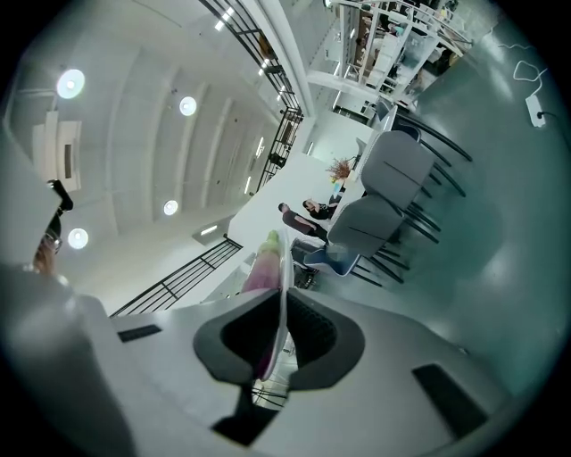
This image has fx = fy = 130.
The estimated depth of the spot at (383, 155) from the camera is 0.58 meters.
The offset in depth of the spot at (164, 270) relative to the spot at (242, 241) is -2.05 meters.
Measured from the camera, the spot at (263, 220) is 4.73 meters away.
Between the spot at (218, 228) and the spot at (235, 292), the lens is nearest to the spot at (235, 292).
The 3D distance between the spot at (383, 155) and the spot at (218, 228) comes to 6.94 meters.
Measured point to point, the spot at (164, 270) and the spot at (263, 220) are 3.74 meters apart.
